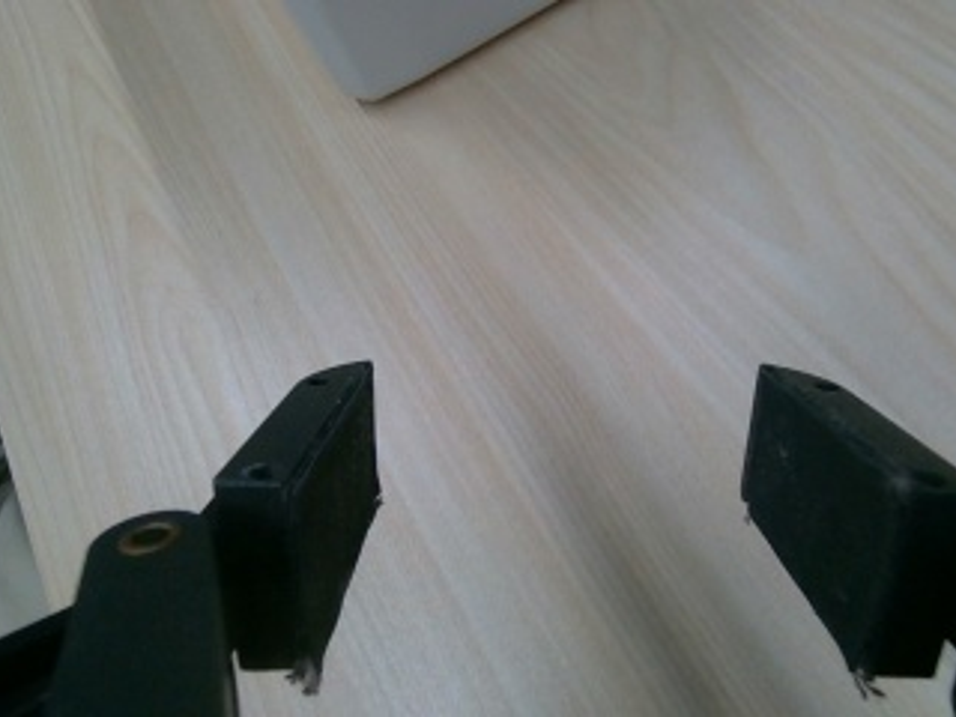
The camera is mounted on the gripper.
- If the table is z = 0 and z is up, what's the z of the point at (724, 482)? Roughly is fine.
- 0.00 m.
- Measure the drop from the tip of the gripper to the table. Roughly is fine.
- 0.07 m.
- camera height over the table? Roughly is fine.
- 0.17 m.
